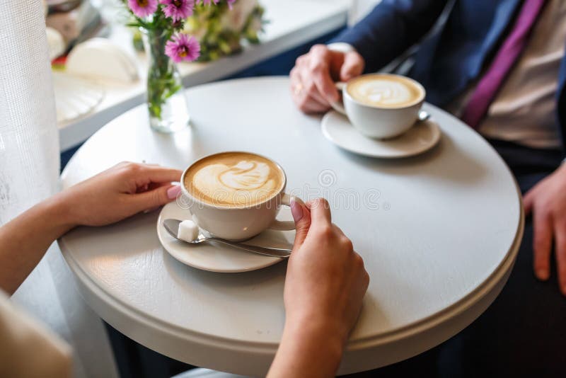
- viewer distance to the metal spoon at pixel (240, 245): 79.8 cm
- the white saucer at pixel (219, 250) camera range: 79.8 cm
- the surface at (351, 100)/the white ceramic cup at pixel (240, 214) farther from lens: the surface at (351, 100)
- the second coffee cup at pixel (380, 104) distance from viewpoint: 99.6 cm
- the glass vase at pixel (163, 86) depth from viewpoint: 100.4 cm
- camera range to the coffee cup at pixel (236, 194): 79.0 cm
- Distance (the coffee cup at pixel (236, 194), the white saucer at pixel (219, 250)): 6.1 cm
